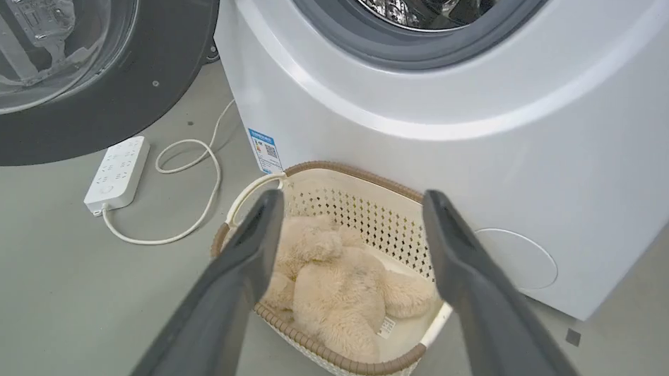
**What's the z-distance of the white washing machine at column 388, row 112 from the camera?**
roughly 43cm

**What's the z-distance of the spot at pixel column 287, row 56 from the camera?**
roughly 48cm

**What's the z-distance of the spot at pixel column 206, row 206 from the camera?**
roughly 71cm

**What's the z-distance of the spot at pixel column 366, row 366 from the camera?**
roughly 32cm

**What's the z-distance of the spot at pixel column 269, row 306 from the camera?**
roughly 44cm

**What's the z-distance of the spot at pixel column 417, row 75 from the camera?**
roughly 38cm

